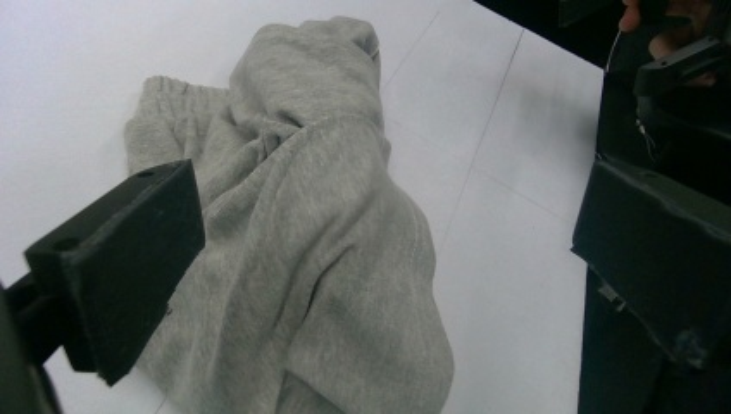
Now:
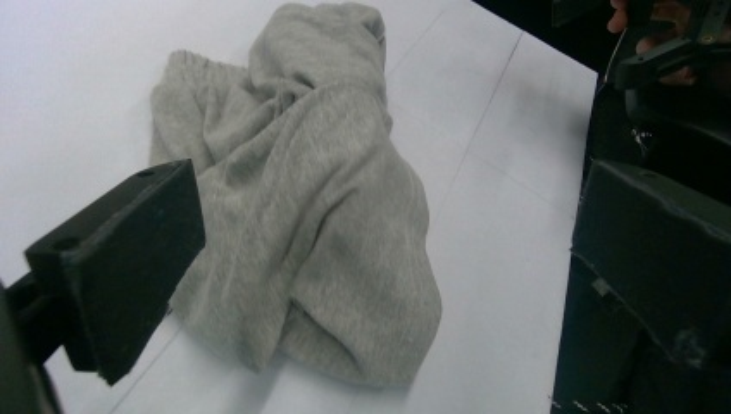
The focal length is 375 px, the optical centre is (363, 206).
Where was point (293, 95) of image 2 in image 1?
[278, 137]
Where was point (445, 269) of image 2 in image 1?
[454, 305]
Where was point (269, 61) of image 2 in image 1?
[251, 93]
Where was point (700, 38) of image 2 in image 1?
[728, 39]
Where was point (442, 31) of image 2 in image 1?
[439, 34]
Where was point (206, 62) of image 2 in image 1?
[185, 88]
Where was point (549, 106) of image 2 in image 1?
[555, 109]
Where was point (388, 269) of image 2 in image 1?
[393, 331]
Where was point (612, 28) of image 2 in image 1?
[624, 26]
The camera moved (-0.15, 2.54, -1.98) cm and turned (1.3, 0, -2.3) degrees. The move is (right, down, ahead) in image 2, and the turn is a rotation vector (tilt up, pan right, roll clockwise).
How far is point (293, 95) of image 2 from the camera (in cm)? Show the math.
Same point in image 1: (278, 137)
Lens distortion: small
Without the rotation = (278, 137) rotated by (-1.3, 0, 2.3) degrees = (281, 142)
Disparity in y = 142 - 95 = 47 px
Pixels from centre = 142 - 206 = -64 px
Depth = (focal length * move down - pixels from centre * move ahead) / disparity = (375 * 2.54 - (-64) * (-1.98)) / 47 = (952.5 - 126.72) / 47 = 825.78 / 47 = 17.6 cm
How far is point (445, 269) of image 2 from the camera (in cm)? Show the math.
Same point in image 1: (454, 305)
Lens distortion: small
Without the rotation = (454, 305) rotated by (-1.3, 0, 2.3) degrees = (450, 318)
Disparity in y = 318 - 269 = 49 px
Pixels from centre = 318 - 206 = 112 px
Depth = (focal length * move down - pixels from centre * move ahead) / disparity = (375 * 2.54 - 112 * (-1.98)) / 49 = (952.5 - (-221.76)) / 49 = 1174.26 / 49 = 24.0 cm
